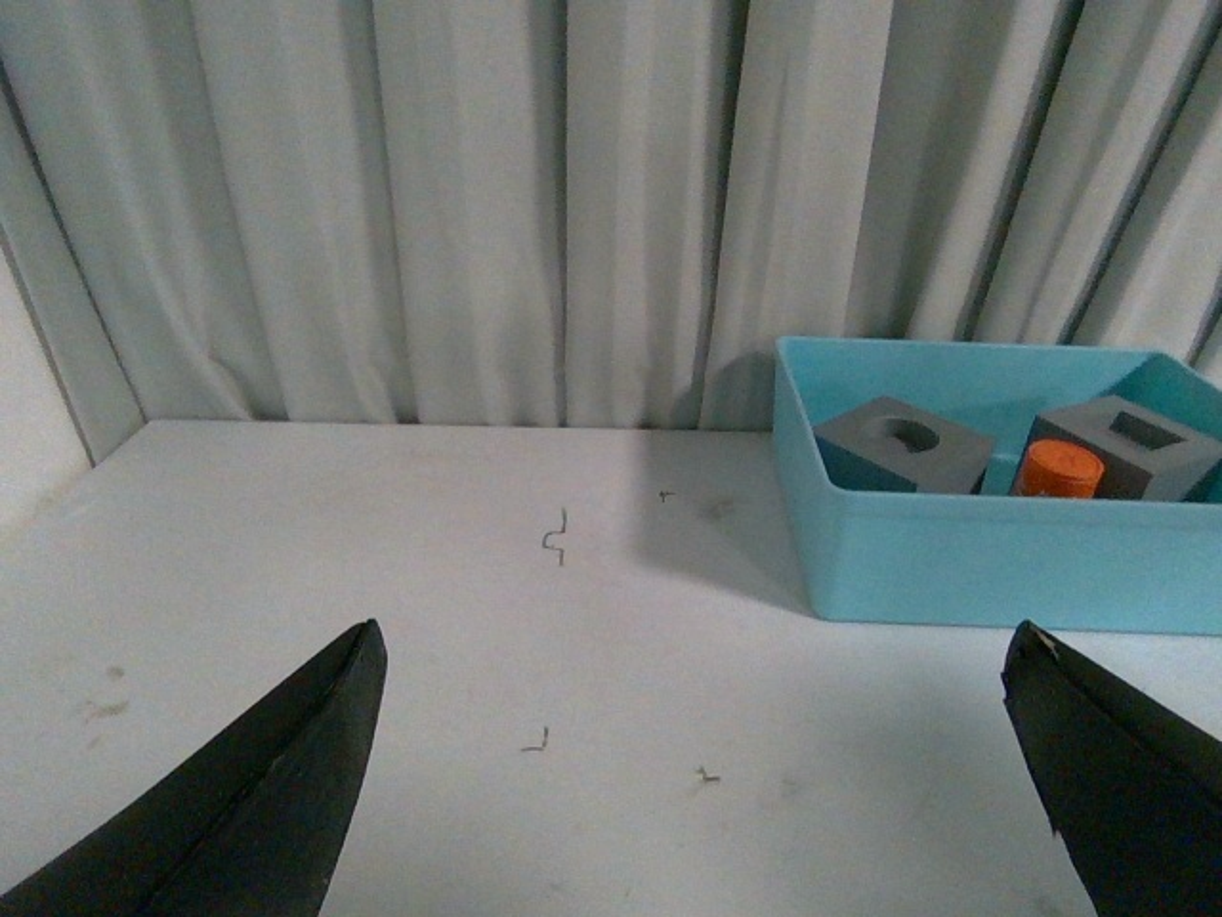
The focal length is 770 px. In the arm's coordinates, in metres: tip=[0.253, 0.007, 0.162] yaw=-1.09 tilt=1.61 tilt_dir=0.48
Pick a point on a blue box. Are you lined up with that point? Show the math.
Blue box: pixel (990, 558)
Where the gripper would land if it went straight down: below the picture
Offset right in the picture ~ 0.220 m
Offset up in the picture ~ 0.287 m
Picture right, in the arm's axes = (cos(yaw), sin(yaw)) = (cos(-1.09), sin(-1.09)) = (0.462, -0.887)
Picture up, in the arm's axes = (-sin(yaw), cos(yaw)) = (0.887, 0.462)
Move = offset right * picture right + offset up * picture up = 0.220 * (0.462, -0.887) + 0.287 * (0.887, 0.462) = (0.356, -0.063) m
Goal = tip + move = (0.253, 0.007) + (0.356, -0.063) = (0.609, -0.056) m
Length of the move = sqrt(0.356**2 + (-0.063)**2) = 0.362 m
Lined up (within 0.02 m)? 0.362 >= 0.02, so no
